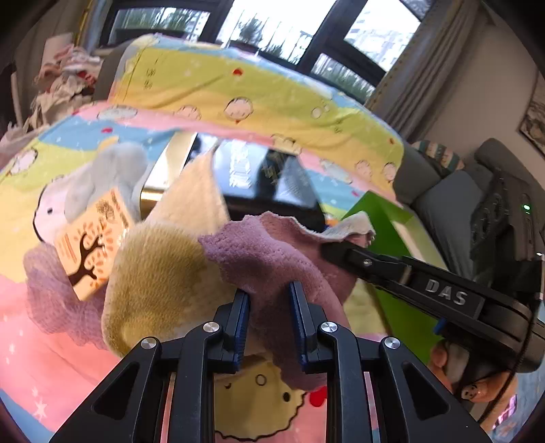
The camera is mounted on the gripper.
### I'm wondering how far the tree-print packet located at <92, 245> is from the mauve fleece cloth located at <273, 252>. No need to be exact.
120 millimeters

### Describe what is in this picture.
A black robot gripper is at a mauve cloth in a pile of cloths and other items on a colourful cartoon-print cover, with another robot arm on the right and windows behind.

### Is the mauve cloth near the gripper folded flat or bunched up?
bunched up

